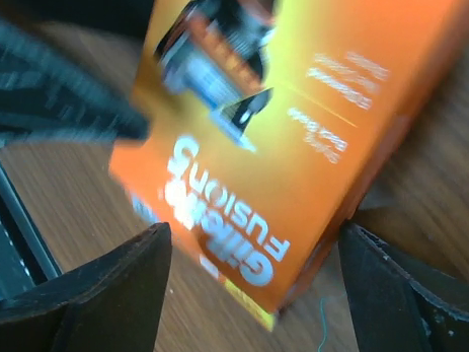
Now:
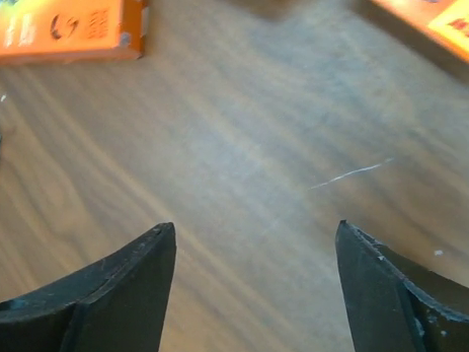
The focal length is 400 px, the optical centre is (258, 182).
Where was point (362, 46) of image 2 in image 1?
out of view
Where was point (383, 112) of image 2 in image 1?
out of view
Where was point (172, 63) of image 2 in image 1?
out of view
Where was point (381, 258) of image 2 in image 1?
on the gripper
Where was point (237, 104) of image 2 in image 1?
out of view
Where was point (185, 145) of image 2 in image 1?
out of view
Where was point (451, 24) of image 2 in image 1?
out of view
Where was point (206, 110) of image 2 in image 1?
out of view
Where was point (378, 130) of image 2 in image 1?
out of view
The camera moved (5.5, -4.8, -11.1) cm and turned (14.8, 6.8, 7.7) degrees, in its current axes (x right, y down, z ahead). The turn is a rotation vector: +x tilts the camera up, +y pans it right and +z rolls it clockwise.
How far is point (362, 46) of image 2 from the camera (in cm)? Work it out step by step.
Same point in image 1: out of view, so can't triangulate
Depth: about 21.2 cm
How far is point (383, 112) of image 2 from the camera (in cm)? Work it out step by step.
Same point in image 1: out of view, so can't triangulate
Depth: about 20.8 cm
